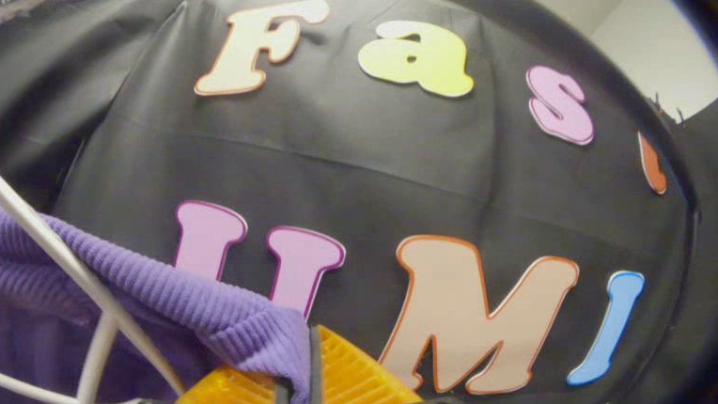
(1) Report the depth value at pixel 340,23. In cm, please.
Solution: roughly 59.4 cm
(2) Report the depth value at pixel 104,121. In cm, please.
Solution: roughly 45.7 cm
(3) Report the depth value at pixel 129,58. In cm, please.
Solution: roughly 50.6 cm
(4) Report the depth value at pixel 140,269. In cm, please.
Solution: roughly 8.4 cm
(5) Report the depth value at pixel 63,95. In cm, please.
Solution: roughly 35.5 cm
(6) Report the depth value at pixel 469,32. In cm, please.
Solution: roughly 61.4 cm
